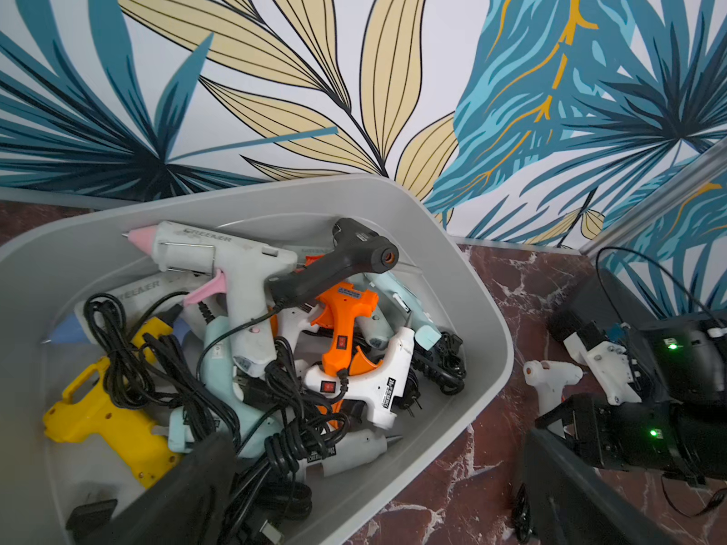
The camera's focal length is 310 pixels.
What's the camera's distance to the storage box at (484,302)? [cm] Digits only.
40.5
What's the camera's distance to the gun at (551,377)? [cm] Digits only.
41.6
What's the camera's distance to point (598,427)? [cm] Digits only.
29.9
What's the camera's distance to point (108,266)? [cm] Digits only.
31.8
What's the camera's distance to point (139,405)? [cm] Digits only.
26.6
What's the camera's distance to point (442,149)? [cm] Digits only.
45.0
